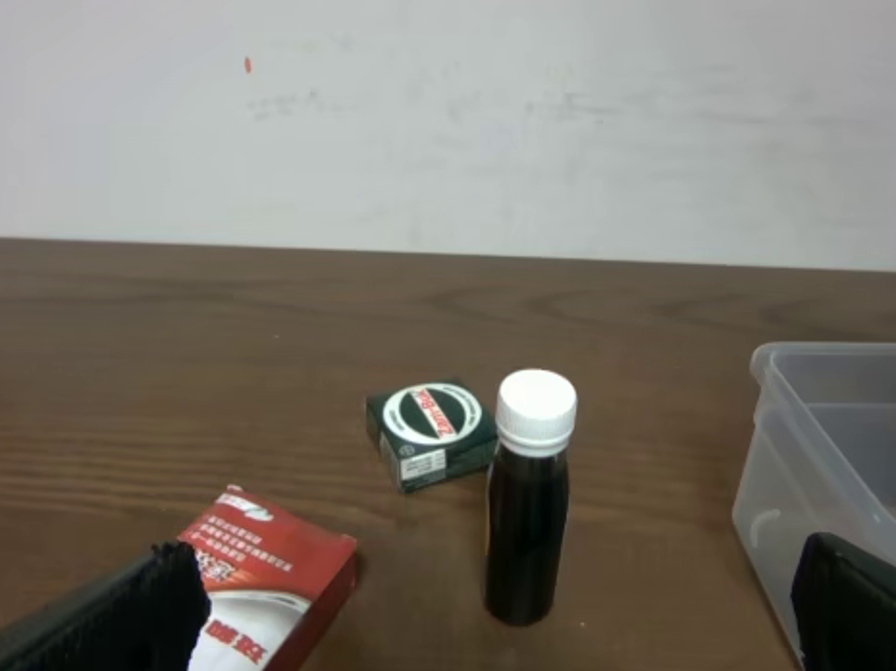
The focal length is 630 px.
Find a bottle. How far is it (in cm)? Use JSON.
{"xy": [538, 402], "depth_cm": 23.0}
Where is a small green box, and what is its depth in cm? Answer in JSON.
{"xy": [430, 423], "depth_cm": 35.1}
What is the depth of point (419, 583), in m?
0.292
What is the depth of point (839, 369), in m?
0.285
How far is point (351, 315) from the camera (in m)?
0.508
